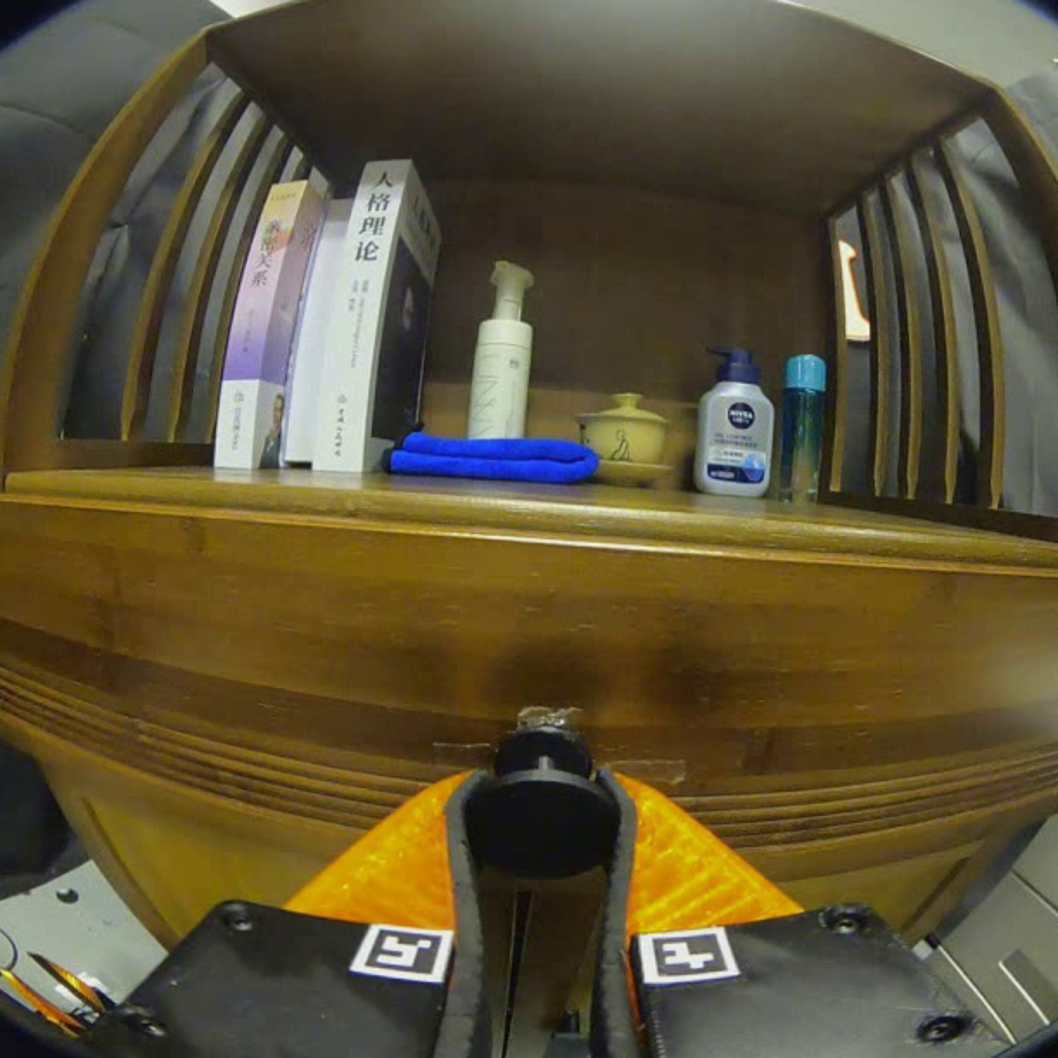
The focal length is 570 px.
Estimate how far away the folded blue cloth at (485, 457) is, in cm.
36.2
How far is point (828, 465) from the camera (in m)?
0.489
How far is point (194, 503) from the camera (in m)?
0.166
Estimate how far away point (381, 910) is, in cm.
8.2
